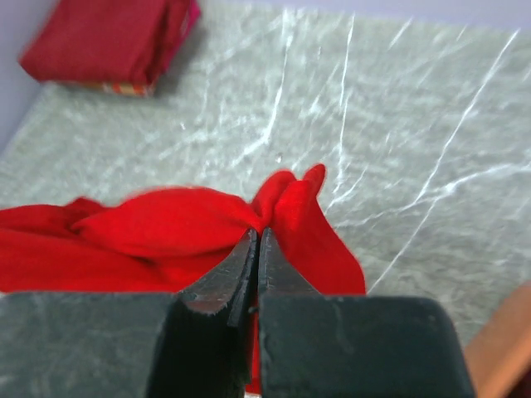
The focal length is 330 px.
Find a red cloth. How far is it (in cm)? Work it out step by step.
Position in the image: (94, 41)
Edge pixels: (33, 42), (180, 42)
Span in pixels = 180 - 33 = 147 px
Physical span ~ 25.5 cm
Depth = focal length * physical span / span in pixels = 330 * 25.5 / 147 = 57.2 cm
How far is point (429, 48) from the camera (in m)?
0.494
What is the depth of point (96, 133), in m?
0.569
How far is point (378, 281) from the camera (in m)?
0.398
